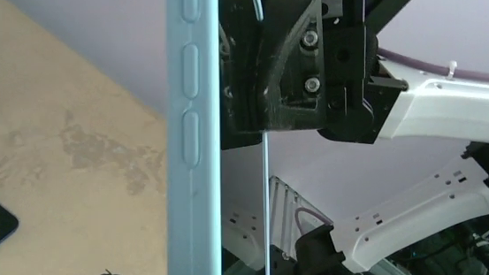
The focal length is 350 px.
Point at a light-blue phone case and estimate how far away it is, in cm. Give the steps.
Pixel: (194, 223)
Endpoints: (168, 169), (220, 168)
Size in pixels = sqrt((220 - 168)**2 + (169 - 168)**2) = 52 px
Actual size ~ 1.1 cm
Depth = focal length * actual size / size in pixels = 350 * 1.1 / 52 = 7.4 cm
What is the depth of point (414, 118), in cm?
29.5
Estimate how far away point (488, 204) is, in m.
0.382
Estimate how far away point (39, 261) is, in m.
0.363
